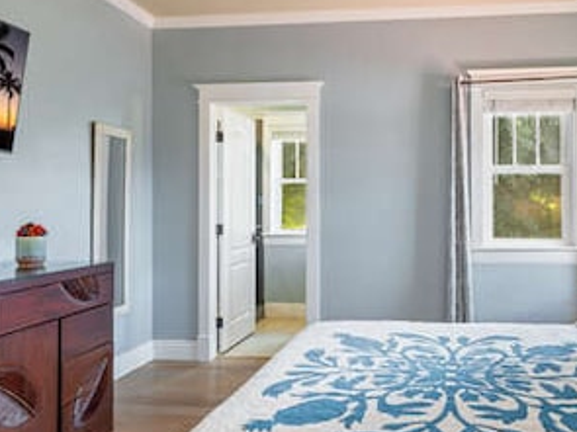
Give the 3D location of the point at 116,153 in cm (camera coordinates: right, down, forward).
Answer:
(-116, -43, 418)

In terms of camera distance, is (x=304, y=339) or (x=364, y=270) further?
(x=364, y=270)

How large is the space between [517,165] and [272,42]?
2075mm

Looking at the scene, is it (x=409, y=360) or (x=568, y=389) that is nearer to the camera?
(x=568, y=389)

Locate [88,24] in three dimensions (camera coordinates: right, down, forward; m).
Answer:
(-1.25, -1.23, 3.88)

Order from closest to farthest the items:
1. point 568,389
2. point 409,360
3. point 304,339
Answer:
point 568,389 → point 409,360 → point 304,339

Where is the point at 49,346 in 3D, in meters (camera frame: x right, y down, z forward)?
(-1.05, 0.59, 2.74)

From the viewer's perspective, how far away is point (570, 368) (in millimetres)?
1780

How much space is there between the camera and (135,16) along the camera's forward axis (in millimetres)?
4404

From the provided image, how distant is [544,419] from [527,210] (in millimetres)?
2924

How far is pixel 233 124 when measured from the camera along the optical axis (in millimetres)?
4935

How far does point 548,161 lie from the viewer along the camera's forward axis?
3.97m

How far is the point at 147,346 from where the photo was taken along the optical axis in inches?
181

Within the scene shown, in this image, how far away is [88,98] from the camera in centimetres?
390

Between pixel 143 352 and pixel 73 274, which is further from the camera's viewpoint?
pixel 143 352

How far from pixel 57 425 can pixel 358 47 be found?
10.1 feet

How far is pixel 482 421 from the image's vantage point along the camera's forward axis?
4.53ft

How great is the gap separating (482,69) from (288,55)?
146 cm

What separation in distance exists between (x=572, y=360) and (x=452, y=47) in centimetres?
279

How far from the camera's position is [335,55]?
14.0ft

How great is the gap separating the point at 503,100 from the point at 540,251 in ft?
3.69

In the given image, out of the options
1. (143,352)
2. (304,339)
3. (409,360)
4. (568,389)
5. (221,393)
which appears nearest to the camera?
(568,389)

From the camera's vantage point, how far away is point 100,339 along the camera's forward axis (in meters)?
3.12
